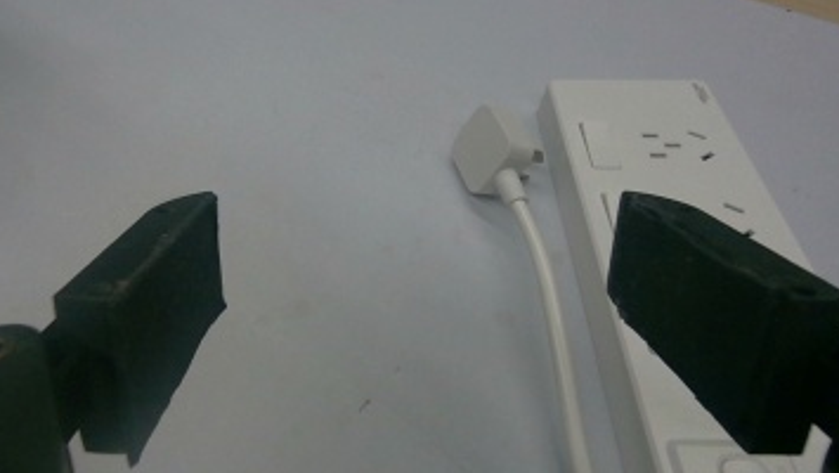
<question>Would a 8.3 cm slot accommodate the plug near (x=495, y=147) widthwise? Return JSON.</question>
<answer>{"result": true}</answer>
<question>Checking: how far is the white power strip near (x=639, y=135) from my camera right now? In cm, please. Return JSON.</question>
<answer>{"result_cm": 25.4}</answer>
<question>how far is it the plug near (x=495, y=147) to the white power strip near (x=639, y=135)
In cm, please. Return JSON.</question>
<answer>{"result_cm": 7.6}</answer>
